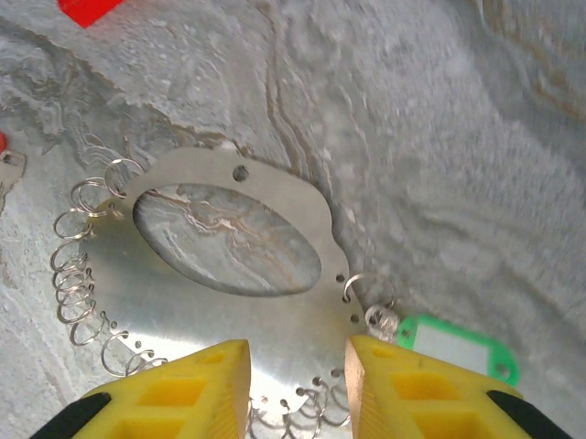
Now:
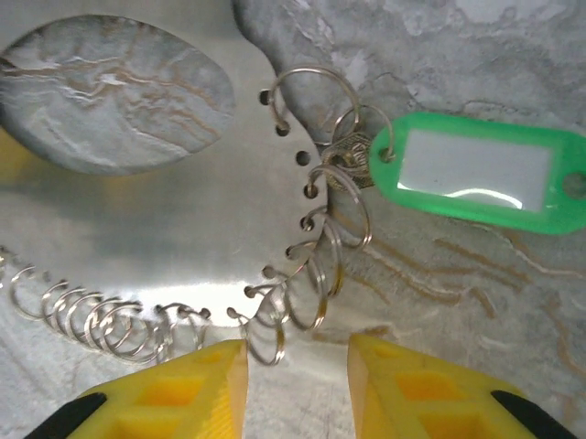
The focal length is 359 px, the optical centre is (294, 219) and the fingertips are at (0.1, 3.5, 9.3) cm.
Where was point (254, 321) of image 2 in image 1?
[298, 412]
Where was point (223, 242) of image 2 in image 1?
[291, 355]
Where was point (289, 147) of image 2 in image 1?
[348, 310]
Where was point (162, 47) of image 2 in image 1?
[269, 218]
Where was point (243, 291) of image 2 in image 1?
[295, 390]
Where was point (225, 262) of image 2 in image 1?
[288, 368]
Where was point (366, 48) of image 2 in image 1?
[391, 262]
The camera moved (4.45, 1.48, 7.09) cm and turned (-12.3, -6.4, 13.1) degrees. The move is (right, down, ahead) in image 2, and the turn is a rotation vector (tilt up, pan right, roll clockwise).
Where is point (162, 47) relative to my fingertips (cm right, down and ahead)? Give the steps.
Same point in image 1: (269, 218)
Lens distortion: small
With the camera's turn undone = (269, 218) rotated by (12.3, 6.4, -13.1) degrees = (300, 142)
Disparity in x = 300 - 162 = 138 px
Pixels from centre = 300 - 294 = 6 px
Depth = (focal length × move right - pixels from centre × move ahead) / disparity = (359 × 4.45 - 6 × 7.09) / 138 = (1597.55 - 42.54) / 138 = 1555.01 / 138 = 11.3 cm
Right of the camera = (x - centre x) × depth / focal length = (162 - 294) × 11.3 / 359 = -4.2 cm
Down from the camera = (y - centre y) × depth / focal length = (47 - 219) × 11.3 / 359 = -5.4 cm
From the fingertips = (right, down, depth) - fingertips = (-4.2, -5.4, 11.3) - (0.1, 3.5, 9.3) = (-4.3, -8.9, 2.0) cm
Between the fingers? no
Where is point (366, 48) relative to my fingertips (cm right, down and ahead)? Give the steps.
Same point in image 1: (391, 262)
Lens distortion: small
With the camera's turn undone = (391, 262) rotated by (12.3, 6.4, -13.1) degrees = (435, 156)
Disparity in y = 156 - 48 = 108 px
Pixels from centre = 156 - 219 = -63 px
Depth = (focal length × move down - pixels from centre × move ahead) / disparity = (359 × 1.48 - (-63) × 7.09) / 108 = (531.32 - (-446.67)) / 108 = 977.99 / 108 = 9.1 cm
Right of the camera = (x - centre x) × depth / focal length = (366 - 294) × 9.1 / 359 = 1.8 cm
Down from the camera = (y - centre y) × depth / focal length = (48 - 219) × 9.1 / 359 = -4.3 cm
From the fingertips = (right, down, depth) - fingertips = (1.8, -4.3, 9.1) - (0.1, 3.5, 9.3) = (1.7, -7.8, -0.2) cm
Between the fingers? no
